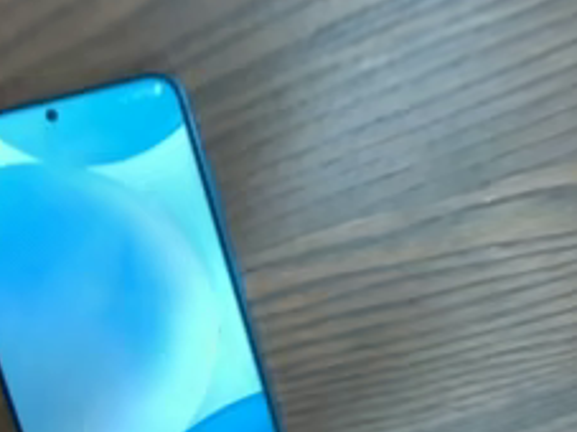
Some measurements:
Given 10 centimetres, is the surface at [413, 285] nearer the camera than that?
No.
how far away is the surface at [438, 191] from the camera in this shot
About 26.1 centimetres.
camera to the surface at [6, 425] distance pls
About 26.5 centimetres.
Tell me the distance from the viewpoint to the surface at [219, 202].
About 26.1 centimetres.
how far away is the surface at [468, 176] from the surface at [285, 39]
About 7.1 centimetres.
